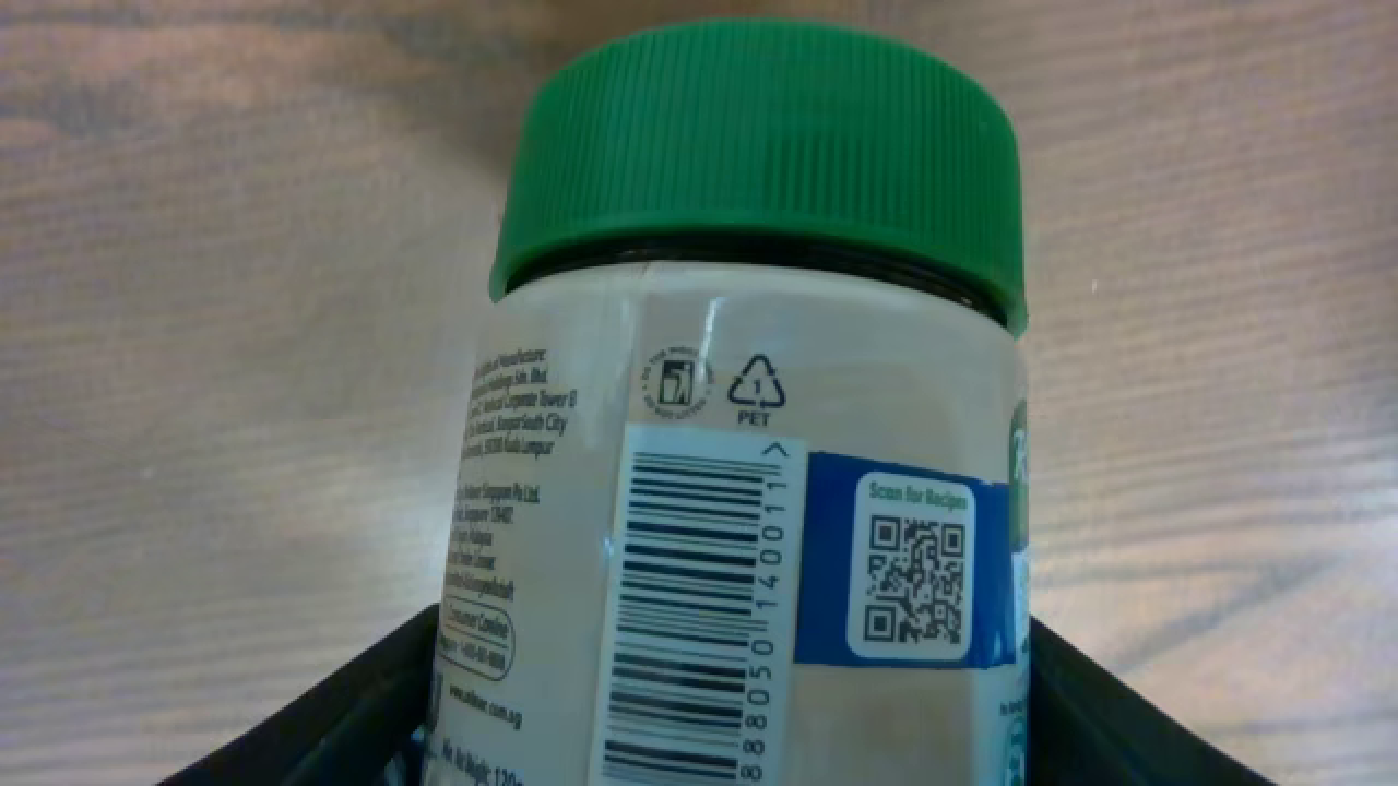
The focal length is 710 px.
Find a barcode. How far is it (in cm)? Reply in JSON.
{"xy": [711, 494], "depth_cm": 5.6}
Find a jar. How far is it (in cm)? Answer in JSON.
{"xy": [735, 588], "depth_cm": 5.5}
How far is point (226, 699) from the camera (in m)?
0.21
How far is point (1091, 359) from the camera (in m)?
0.20
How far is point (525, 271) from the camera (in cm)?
7.1
